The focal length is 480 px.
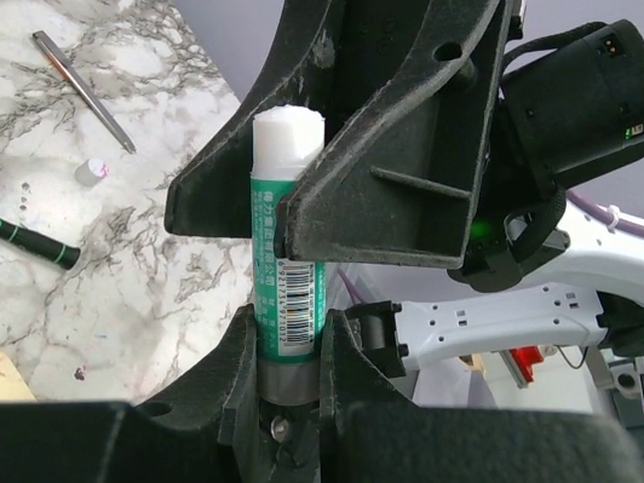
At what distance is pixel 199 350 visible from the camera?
0.46 m

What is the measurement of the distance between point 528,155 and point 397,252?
12.5cm

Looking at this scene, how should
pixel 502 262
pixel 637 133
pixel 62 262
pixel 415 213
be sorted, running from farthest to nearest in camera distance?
pixel 62 262
pixel 502 262
pixel 637 133
pixel 415 213

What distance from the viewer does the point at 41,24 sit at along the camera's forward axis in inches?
17.69

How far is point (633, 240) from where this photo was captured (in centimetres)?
35.3

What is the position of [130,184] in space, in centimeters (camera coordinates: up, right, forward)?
(5.6, -18.9, 46.7)

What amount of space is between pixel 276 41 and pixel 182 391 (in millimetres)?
130

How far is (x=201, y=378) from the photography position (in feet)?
0.29

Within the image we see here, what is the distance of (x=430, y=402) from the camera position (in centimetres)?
81.7

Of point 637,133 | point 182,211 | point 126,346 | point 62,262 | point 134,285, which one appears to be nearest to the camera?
point 182,211

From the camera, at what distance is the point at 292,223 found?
9.9 cm

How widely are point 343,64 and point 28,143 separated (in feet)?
1.09

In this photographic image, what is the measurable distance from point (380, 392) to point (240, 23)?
681 mm

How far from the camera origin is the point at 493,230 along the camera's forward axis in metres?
0.27

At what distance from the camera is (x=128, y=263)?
0.43 m

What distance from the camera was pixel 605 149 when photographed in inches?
8.69

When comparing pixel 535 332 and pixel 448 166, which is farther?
pixel 535 332

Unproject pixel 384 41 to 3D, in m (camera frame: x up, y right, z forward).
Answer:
(0.071, 0.022, 0.172)

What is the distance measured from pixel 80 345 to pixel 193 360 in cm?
11.3

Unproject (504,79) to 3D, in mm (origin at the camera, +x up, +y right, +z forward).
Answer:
(77, 86, 227)

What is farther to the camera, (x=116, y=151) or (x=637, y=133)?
(x=116, y=151)

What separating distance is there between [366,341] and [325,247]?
1.290ft

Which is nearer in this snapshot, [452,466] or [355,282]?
[452,466]
